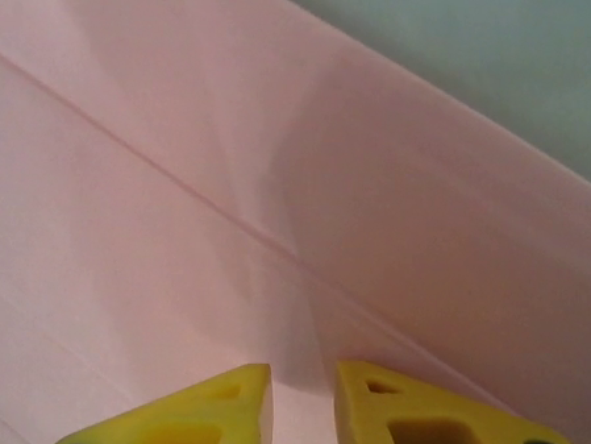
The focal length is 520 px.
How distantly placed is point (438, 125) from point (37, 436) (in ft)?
0.449

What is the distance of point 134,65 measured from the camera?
0.090m

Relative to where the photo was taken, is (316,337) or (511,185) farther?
(316,337)

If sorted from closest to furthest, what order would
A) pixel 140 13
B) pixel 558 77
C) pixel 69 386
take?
pixel 558 77 → pixel 140 13 → pixel 69 386

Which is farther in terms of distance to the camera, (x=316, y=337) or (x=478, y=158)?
(x=316, y=337)

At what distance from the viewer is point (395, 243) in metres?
0.083

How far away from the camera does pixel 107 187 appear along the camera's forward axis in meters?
0.102

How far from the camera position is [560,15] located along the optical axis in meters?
0.063

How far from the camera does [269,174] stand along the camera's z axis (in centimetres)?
8.7

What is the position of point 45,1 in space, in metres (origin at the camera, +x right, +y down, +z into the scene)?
(-0.046, -0.041, 0.093)

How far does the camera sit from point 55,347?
0.127m

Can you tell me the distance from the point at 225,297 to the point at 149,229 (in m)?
0.020

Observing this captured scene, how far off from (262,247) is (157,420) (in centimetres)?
3.4

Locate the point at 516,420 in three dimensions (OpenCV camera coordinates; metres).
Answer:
(0.029, 0.026, 0.069)

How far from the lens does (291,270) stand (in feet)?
0.302

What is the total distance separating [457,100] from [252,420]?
5.2 centimetres

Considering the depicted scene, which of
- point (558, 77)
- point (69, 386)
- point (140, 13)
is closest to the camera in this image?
point (558, 77)

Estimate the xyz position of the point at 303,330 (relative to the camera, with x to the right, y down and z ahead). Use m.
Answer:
(0.001, 0.020, 0.096)

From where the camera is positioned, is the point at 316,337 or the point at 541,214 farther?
the point at 316,337

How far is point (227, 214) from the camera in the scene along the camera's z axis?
3.68 inches

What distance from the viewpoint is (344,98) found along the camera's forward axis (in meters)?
0.078

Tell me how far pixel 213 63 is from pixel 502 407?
0.073 meters
